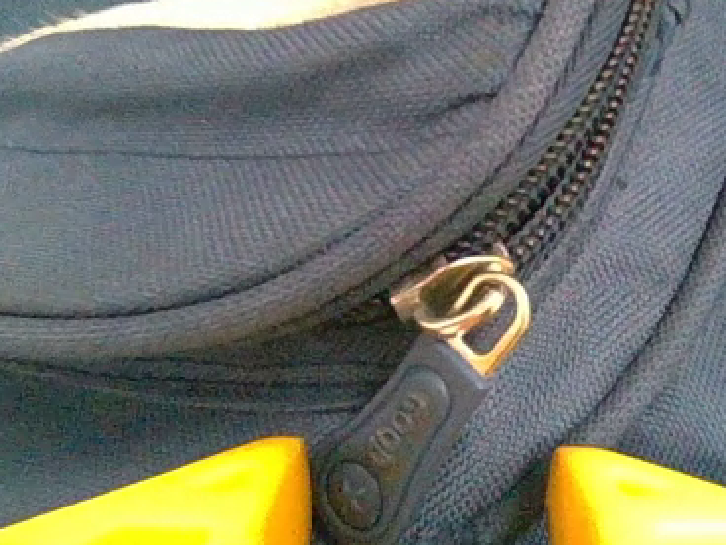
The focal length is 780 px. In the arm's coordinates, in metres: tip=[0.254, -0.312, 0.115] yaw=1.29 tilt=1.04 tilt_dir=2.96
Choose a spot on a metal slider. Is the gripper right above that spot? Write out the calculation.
Metal slider: pixel (480, 301)
Going straight down, the gripper lands at: (431, 481)
Gap right in the picture ≈ 0.009 m
Gap up in the picture ≈ 0.017 m
Picture right, in the arm's axes = (cos(yaw), sin(yaw)) = (cos(1.29), sin(1.29)) = (0.277, 0.961)
Picture up, in the arm's axes = (-sin(yaw), cos(yaw)) = (-0.961, 0.277)
Move = gap right · picture right + gap up · picture up = 0.009 · (0.277, 0.961) + 0.017 · (-0.961, 0.277) = (-0.014, 0.013) m
Target = tip + move = (0.254, -0.312) + (-0.014, 0.013) = (0.240, -0.299) m
Distance to move = √((-0.014)² + 0.013²) = 0.019 m
Lined up (within 0.02 m)? 0.019 < 0.02, so yes
